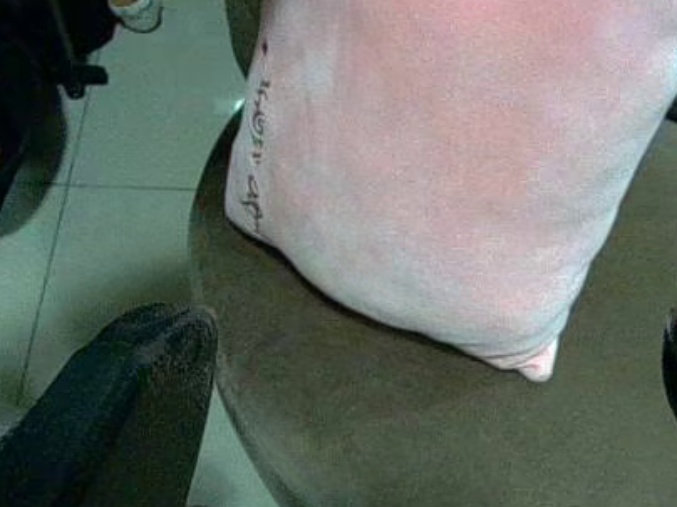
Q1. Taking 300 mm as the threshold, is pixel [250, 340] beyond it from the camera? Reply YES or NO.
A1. YES.

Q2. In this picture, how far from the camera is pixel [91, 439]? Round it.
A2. It's about 7 cm away.

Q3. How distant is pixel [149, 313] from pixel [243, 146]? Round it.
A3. About 38 cm, straight-line.

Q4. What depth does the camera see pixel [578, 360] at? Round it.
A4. Approximately 43 cm.

